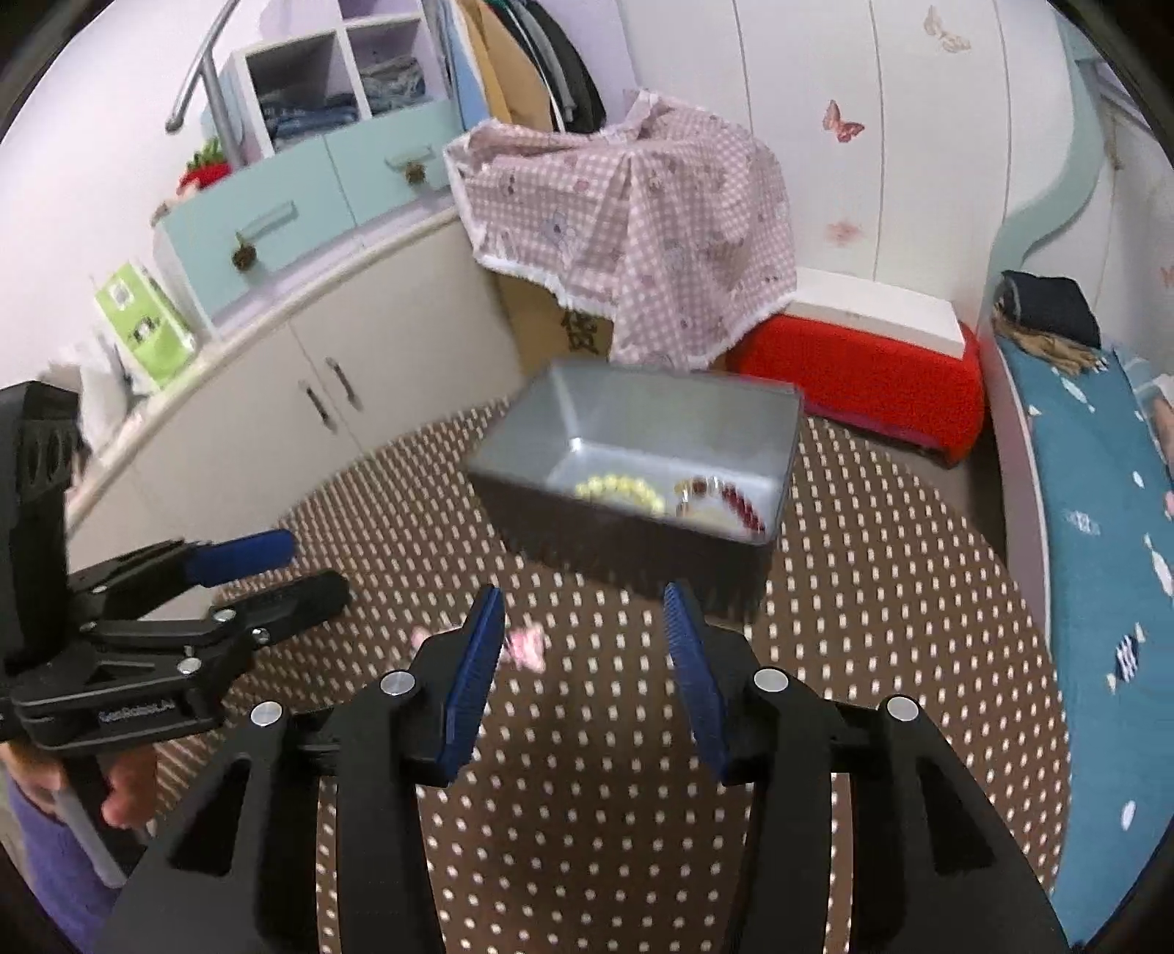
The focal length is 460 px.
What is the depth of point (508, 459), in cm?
24.0
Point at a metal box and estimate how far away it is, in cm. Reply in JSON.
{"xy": [585, 419], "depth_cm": 28.0}
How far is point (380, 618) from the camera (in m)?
0.237
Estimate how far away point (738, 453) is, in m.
0.242
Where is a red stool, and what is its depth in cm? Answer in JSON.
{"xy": [894, 389], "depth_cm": 97.2}
